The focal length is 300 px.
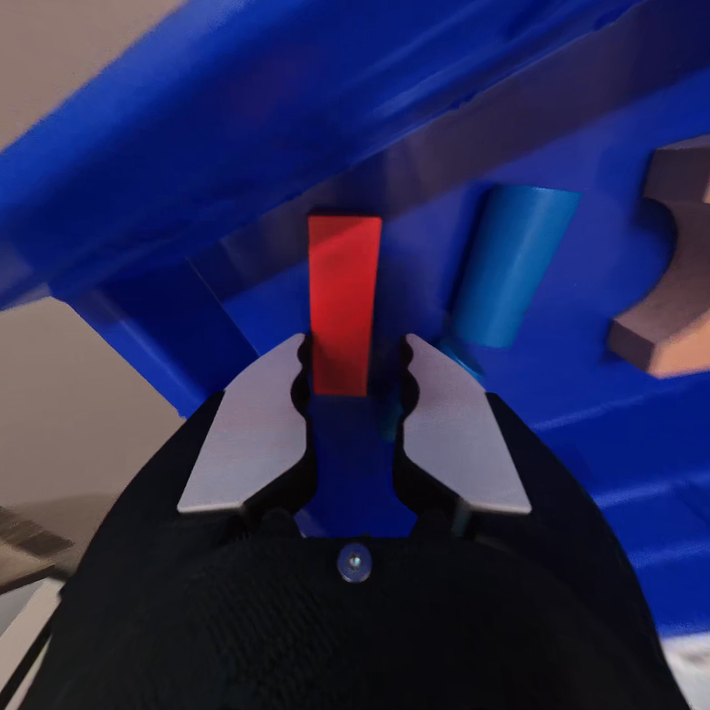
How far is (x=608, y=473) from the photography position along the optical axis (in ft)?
0.52

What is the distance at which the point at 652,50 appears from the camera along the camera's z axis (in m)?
0.10

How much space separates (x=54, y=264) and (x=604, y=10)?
0.507 ft

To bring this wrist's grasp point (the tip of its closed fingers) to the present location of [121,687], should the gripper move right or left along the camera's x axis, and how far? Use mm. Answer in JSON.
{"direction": "left", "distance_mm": 30}

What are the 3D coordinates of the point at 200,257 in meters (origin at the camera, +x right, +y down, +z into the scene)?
(-0.072, -0.046, 0.139)

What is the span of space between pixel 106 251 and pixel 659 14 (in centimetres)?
18.0

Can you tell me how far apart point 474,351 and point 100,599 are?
0.540 feet

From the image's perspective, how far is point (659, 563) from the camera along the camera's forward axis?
13.0 centimetres

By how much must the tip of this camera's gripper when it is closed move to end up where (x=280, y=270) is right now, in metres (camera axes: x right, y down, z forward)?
(-0.036, -0.033, -0.003)

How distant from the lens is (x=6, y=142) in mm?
120

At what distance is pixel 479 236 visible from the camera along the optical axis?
0.394 ft

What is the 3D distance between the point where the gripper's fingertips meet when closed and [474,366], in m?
0.06

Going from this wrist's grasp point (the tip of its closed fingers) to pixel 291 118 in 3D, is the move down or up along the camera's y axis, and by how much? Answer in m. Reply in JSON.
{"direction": "up", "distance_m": 0.032}

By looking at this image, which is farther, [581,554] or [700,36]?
[700,36]

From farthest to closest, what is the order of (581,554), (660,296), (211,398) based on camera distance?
1. (660,296)
2. (211,398)
3. (581,554)

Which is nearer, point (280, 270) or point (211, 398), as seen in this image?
point (211, 398)

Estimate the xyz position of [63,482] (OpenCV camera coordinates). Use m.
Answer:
(-0.230, 0.101, 0.235)

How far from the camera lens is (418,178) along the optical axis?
12.2 centimetres

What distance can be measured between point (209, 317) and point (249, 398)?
0.07 meters

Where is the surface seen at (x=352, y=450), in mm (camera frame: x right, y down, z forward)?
(-2, 67, 209)

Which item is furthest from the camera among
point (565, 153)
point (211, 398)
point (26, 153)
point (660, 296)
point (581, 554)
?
point (660, 296)

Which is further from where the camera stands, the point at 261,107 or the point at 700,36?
the point at 700,36

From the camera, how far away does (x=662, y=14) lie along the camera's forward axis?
96 mm

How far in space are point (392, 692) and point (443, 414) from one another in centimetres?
5.8

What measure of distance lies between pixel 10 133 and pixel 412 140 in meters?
0.16

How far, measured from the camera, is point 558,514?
0.06 meters

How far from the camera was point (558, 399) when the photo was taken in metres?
0.18
